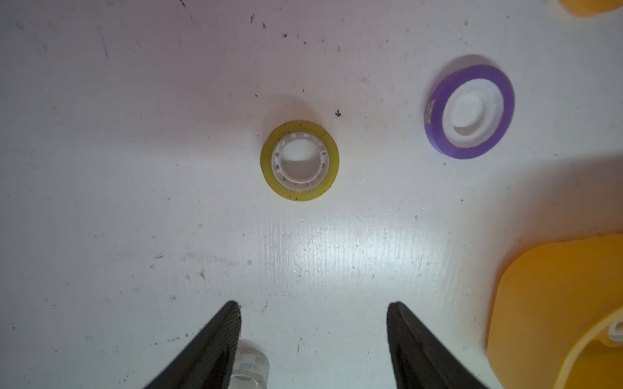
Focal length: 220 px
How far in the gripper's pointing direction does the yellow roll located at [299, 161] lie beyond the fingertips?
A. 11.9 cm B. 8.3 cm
B.
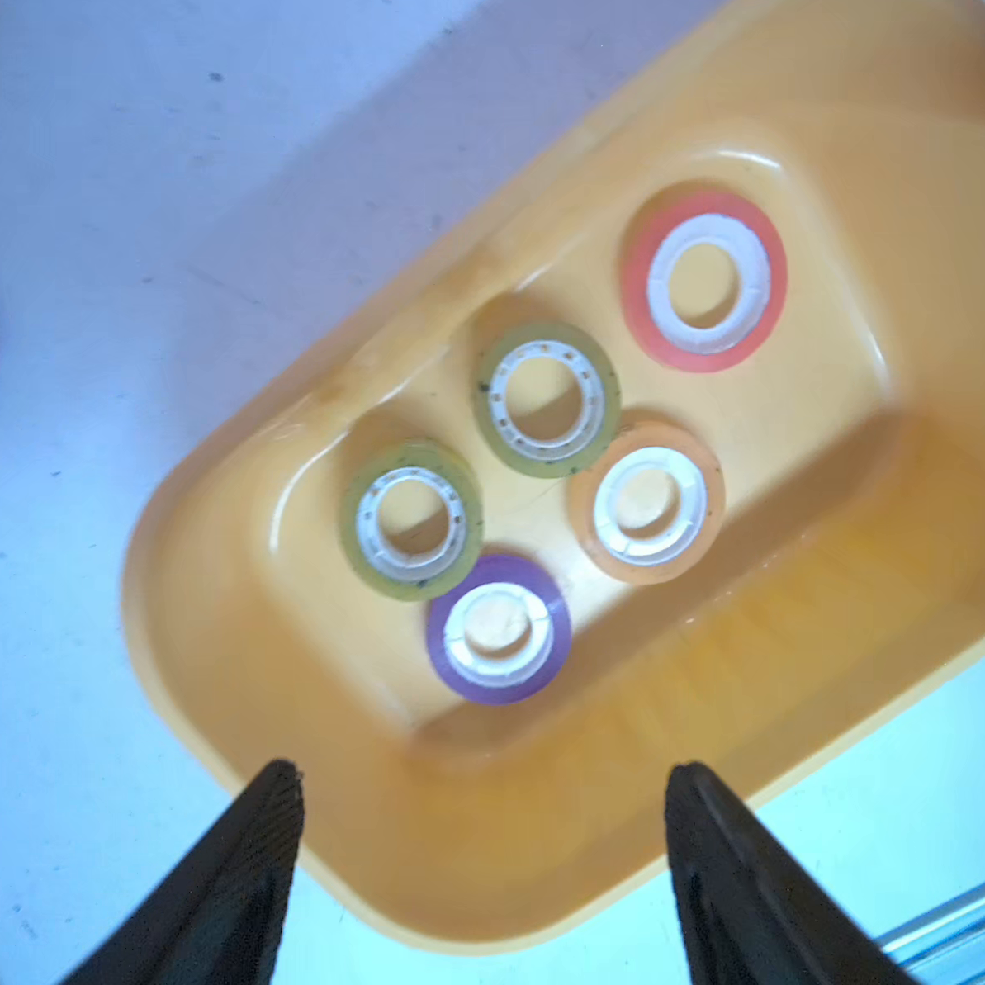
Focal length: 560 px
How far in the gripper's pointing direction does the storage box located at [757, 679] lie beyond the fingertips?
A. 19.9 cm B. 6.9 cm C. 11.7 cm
B.
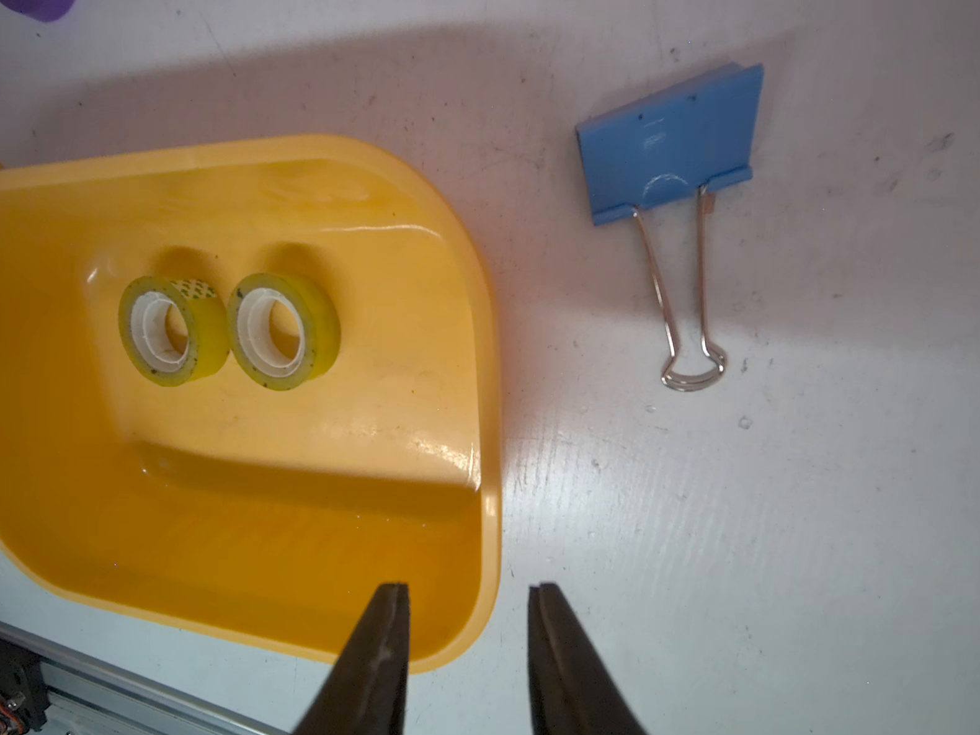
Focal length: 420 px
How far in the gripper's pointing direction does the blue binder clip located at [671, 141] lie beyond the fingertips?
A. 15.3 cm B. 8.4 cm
B.
